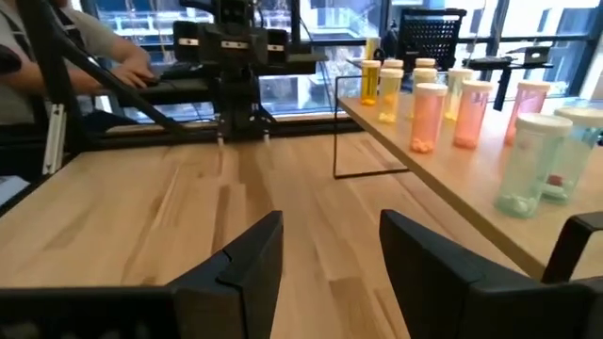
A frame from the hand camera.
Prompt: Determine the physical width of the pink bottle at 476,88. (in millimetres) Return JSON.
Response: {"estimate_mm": 21}

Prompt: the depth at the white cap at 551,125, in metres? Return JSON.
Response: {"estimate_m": 0.165}

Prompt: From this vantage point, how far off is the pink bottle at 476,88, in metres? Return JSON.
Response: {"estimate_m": 0.273}

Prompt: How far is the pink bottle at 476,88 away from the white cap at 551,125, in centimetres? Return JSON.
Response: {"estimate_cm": 12.0}

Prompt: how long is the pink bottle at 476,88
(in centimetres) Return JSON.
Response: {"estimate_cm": 6.3}

